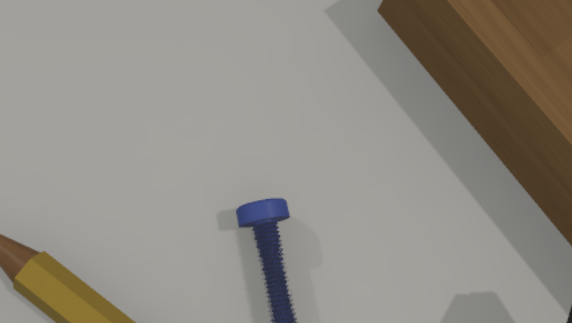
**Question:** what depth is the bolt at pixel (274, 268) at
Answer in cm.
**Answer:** 10.1cm

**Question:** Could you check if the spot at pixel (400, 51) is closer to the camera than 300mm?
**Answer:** yes

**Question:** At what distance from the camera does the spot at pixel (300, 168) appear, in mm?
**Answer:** 112mm

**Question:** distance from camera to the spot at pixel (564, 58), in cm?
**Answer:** 12.2cm

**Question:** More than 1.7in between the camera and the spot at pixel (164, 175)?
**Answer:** yes

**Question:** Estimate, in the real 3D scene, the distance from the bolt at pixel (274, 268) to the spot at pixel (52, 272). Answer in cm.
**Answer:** 3.8cm

